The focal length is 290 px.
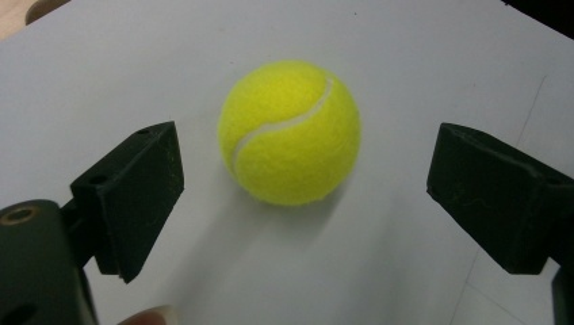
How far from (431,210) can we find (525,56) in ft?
0.576

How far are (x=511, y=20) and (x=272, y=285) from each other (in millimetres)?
298

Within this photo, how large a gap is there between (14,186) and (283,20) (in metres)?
0.190

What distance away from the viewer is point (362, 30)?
225 mm

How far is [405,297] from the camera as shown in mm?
150

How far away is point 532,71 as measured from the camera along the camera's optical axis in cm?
23.4

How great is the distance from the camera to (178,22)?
20.1 cm

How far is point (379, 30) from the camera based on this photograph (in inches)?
8.98

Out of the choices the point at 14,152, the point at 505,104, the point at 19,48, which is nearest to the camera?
the point at 14,152

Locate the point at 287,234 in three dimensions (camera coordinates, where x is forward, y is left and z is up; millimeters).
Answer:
(153, 0, -38)

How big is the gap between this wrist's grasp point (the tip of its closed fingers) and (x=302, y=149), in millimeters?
4

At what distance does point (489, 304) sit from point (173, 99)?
0.690ft

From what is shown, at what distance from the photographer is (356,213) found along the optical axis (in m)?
0.164

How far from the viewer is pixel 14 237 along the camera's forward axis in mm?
56

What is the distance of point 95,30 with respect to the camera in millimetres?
189

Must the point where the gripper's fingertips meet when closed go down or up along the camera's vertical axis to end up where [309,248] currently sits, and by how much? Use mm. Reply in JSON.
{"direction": "down", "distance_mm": 49}

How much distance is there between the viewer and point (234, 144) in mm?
120

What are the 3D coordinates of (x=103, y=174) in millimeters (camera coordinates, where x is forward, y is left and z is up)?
(68, 43, -3)

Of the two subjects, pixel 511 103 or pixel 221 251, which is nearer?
pixel 221 251

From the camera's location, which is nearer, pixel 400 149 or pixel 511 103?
pixel 400 149

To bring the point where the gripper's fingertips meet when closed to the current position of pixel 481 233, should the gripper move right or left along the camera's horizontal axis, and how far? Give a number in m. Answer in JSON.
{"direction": "right", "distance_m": 0.047}

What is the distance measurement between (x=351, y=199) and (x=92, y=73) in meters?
0.171

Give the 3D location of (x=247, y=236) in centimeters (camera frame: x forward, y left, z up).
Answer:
(15.0, 2.0, -3.8)

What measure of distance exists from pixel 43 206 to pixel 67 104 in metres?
0.129

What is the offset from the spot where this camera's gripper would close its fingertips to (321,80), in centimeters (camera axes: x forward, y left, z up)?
(1.1, -0.9, 2.8)

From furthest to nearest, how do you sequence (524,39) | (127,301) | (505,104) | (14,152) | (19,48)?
(524,39), (505,104), (19,48), (14,152), (127,301)

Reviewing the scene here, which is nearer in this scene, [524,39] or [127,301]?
[127,301]
